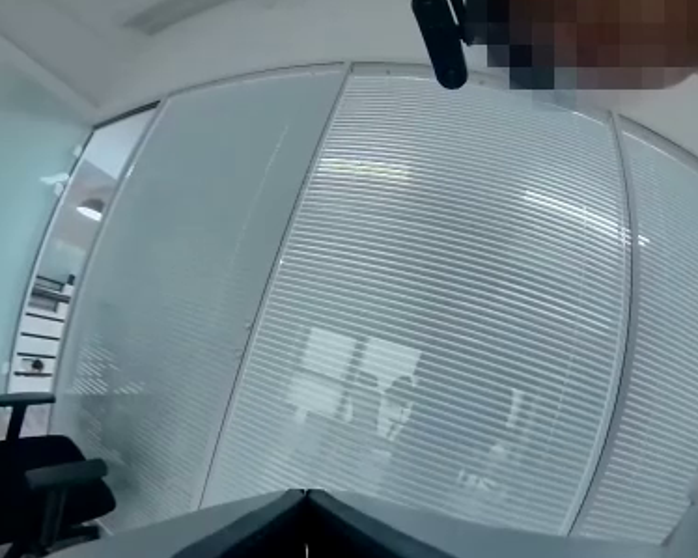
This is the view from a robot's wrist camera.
Could you work out the distance between the surface at [433, 381] and the surface at [208, 206] in inches? 40.8 in
Report the depth value at the surface at [433, 381]. Measure in inches. 28.0 in
In three-dimensional space, how far apart are the surface at [245, 471] and the surface at [267, 279] in inches? 24.7 in
Can you tell how far the surface at [245, 471] is from the camera in inches? 26.9 in
